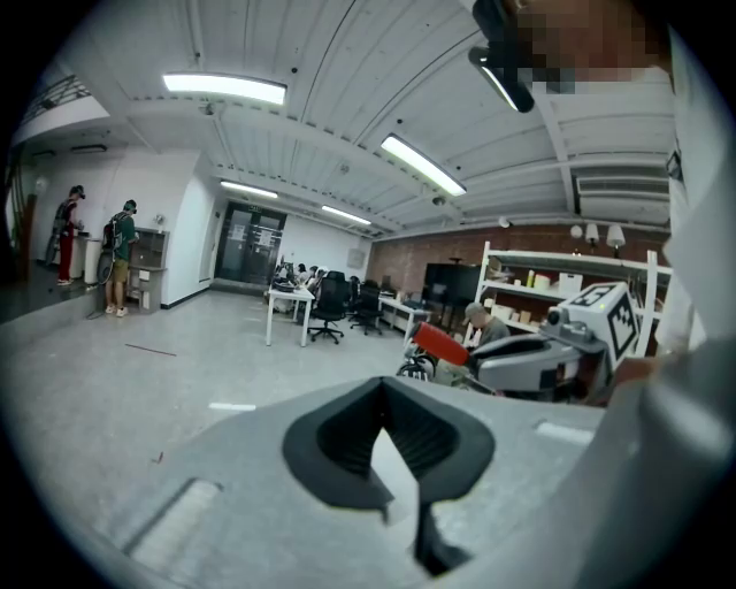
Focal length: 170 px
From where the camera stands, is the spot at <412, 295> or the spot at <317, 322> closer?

the spot at <317, 322>

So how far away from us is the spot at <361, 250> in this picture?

564 centimetres

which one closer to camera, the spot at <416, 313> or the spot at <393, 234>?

the spot at <416, 313>

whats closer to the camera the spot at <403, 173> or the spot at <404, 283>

the spot at <403, 173>

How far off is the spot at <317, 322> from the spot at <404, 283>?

238 centimetres

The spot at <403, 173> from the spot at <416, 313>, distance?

263 centimetres

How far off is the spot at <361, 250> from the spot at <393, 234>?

121 centimetres

